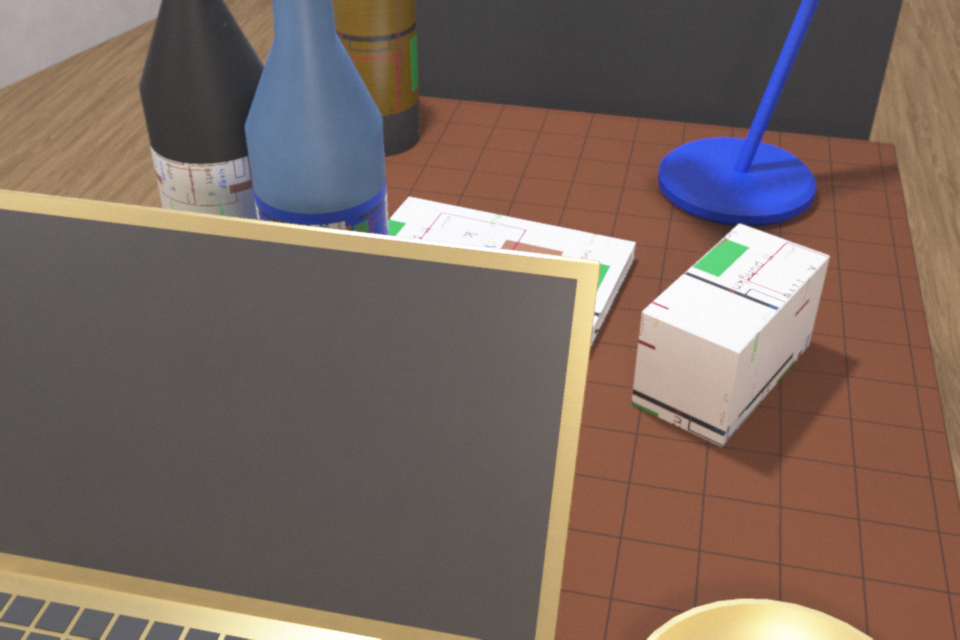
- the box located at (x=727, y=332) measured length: 15 centimeters
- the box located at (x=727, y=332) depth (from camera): 63 centimeters
